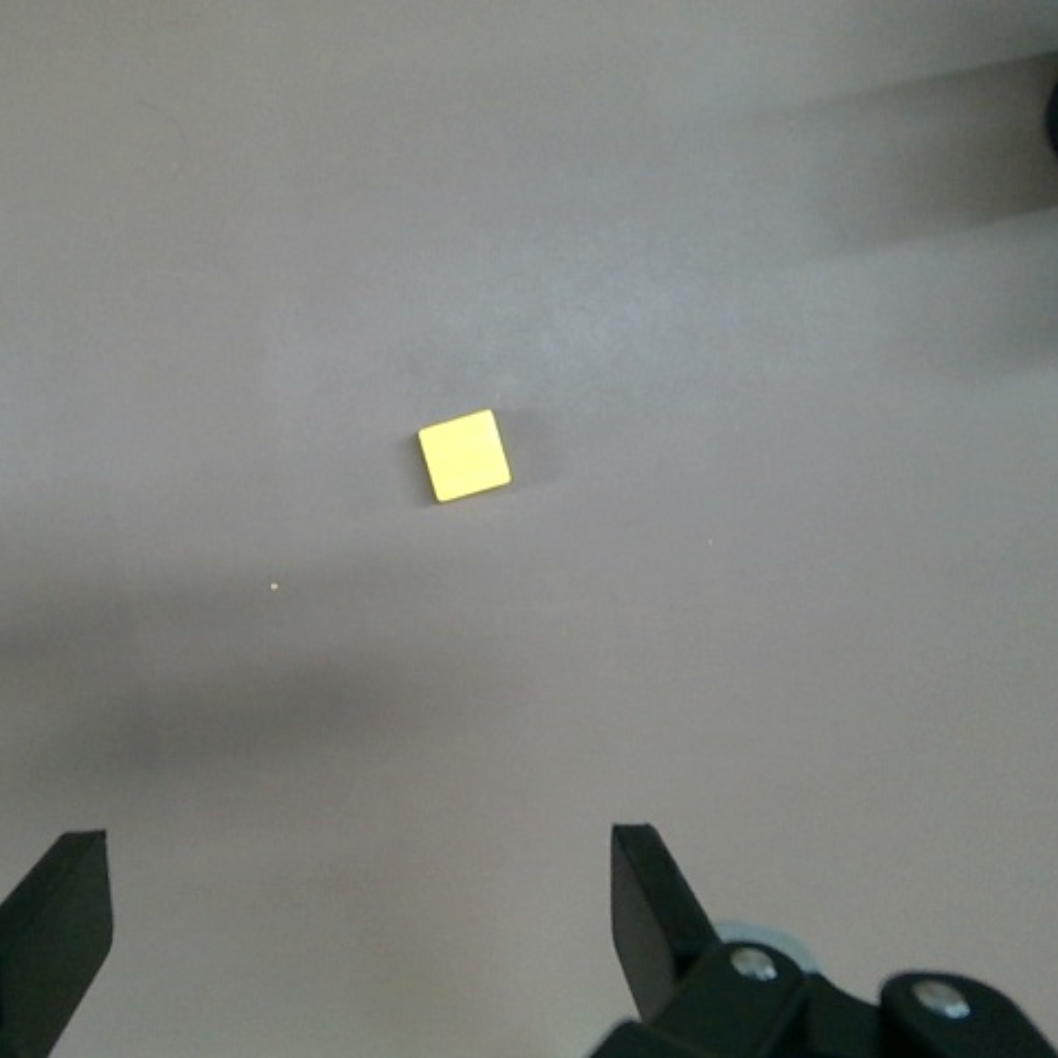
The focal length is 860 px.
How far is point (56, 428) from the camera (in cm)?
60.5
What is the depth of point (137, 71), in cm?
57.2
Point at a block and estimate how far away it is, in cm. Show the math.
Position in the image: (463, 459)
Opposite edges: (424, 468), (502, 445)
Apparent size = sqrt((502 - 424)**2 + (468 - 445)**2) = 81 px
Actual size ~ 5.4 cm
Distance from the camera = focal length * actual size / apparent size = 860 * 5.4 / 81 = 57.3 cm
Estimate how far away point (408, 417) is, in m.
0.59
